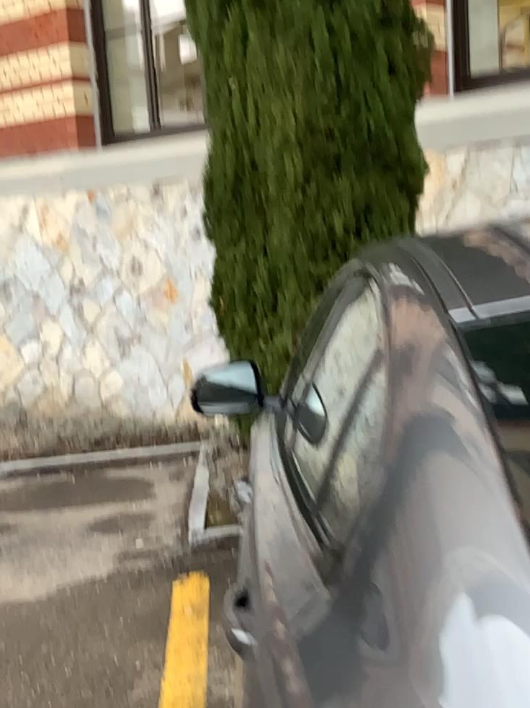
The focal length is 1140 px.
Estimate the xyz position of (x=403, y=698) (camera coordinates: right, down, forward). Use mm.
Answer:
(117, 289, 949)

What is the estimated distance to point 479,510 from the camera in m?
1.03

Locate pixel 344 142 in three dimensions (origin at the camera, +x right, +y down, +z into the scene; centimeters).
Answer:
(34, -91, 495)

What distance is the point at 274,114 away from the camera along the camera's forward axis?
5006mm

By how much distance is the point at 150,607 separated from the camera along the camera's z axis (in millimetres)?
4360

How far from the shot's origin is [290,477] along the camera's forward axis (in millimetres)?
1743

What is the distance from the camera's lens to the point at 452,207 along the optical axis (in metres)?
1.81

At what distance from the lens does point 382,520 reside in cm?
118

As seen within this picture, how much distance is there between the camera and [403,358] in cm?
146

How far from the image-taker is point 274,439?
2.02m

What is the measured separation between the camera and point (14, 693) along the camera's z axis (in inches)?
144
